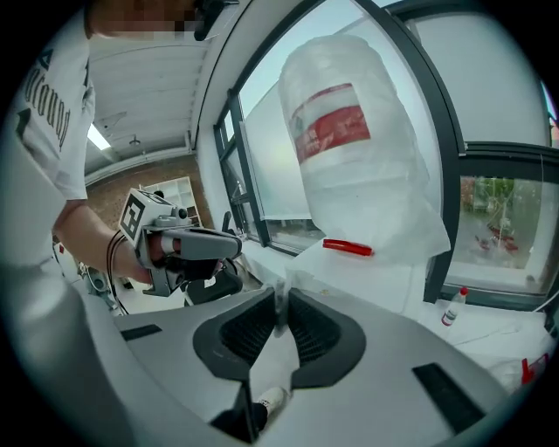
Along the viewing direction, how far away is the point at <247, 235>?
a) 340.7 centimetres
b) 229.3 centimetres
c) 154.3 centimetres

b

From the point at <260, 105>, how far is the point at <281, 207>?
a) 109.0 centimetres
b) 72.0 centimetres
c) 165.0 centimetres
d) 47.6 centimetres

a

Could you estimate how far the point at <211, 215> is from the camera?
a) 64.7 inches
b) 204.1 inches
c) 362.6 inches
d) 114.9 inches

d

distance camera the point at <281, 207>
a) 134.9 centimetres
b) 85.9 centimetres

a

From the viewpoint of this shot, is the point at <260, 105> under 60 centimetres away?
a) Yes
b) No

b

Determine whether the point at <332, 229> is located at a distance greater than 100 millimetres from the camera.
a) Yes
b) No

a

